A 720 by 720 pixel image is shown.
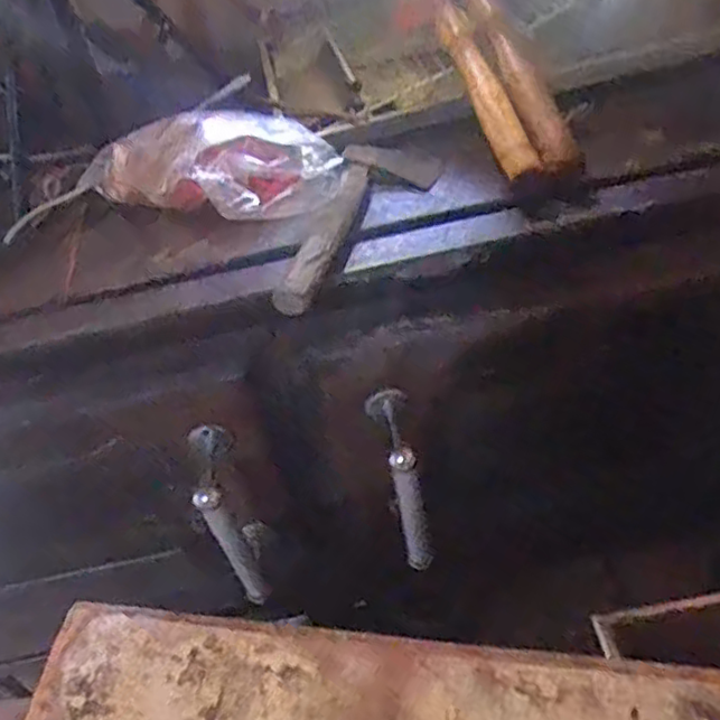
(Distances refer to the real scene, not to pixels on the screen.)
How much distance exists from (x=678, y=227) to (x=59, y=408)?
62.4 cm

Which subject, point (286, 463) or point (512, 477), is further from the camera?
point (512, 477)

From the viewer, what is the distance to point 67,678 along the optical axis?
598mm

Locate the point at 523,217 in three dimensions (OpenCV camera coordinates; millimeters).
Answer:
(147, -128, 647)

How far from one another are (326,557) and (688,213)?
556 mm

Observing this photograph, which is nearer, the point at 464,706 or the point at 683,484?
the point at 464,706

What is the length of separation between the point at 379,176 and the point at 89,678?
530 mm

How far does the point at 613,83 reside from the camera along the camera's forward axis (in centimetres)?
71.0

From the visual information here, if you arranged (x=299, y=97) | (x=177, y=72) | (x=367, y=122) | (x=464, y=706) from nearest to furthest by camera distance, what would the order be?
1. (x=464, y=706)
2. (x=367, y=122)
3. (x=299, y=97)
4. (x=177, y=72)

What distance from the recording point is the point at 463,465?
33.11 inches

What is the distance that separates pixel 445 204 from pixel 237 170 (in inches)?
7.50

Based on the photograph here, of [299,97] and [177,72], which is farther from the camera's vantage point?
[177,72]

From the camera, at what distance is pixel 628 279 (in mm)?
724

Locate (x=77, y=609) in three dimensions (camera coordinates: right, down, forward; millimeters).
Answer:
(-254, 224, 641)

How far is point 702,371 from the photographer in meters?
0.817

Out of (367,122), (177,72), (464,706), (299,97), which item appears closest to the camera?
(464,706)

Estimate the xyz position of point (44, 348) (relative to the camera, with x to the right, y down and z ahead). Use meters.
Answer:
(-0.289, -0.010, 0.650)

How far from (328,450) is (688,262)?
16.57 inches

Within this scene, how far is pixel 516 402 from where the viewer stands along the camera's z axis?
79.8cm

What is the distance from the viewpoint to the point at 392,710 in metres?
0.616

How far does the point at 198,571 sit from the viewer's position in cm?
88.0

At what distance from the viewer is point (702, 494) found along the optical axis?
907 millimetres

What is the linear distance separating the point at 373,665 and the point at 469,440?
275mm
